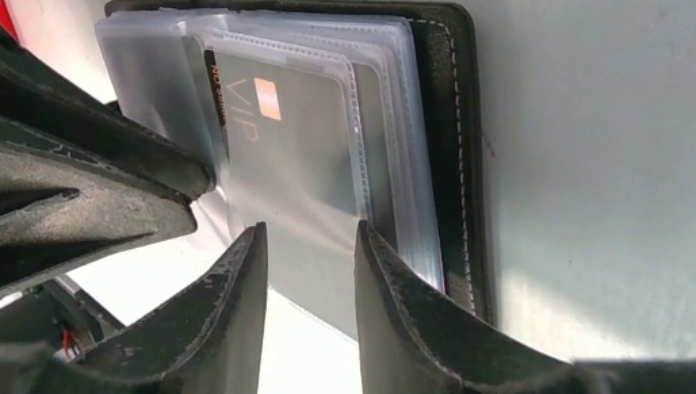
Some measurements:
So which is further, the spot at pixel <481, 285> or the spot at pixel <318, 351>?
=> The farther one is the spot at pixel <318, 351>.
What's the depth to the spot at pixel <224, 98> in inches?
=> Roughly 6.6 in from the viewpoint.
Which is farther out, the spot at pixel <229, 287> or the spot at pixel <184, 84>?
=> The spot at pixel <184, 84> lies farther out.
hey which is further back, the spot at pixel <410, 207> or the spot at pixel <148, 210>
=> The spot at pixel <148, 210> is further.
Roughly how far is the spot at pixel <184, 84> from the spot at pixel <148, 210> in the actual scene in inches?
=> It comes to 1.6 in.
